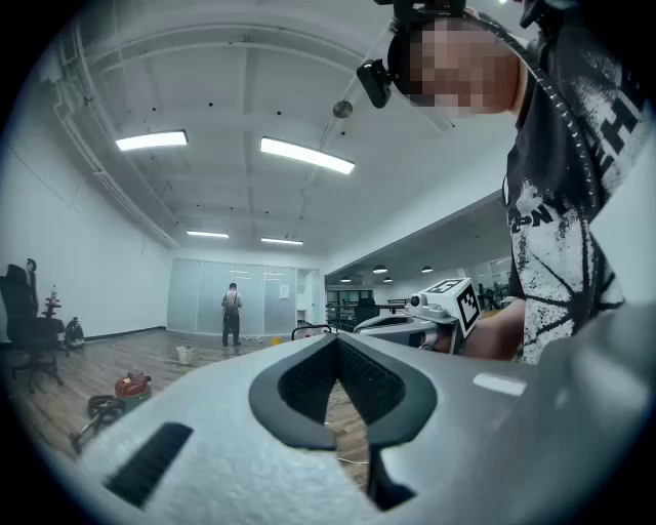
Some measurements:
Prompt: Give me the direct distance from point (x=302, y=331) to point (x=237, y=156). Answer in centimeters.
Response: approx. 568cm

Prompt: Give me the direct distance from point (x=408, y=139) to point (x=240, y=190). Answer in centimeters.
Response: approx. 406cm

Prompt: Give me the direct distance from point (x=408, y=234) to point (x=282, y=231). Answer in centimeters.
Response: approx. 452cm

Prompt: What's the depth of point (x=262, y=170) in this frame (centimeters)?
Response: approx. 306cm

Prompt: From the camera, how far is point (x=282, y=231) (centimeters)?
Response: approx. 563cm

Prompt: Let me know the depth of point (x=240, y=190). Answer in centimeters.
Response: approx. 354cm

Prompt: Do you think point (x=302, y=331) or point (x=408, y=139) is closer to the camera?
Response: point (x=408, y=139)

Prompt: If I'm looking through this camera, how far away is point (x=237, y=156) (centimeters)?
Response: approx. 253cm

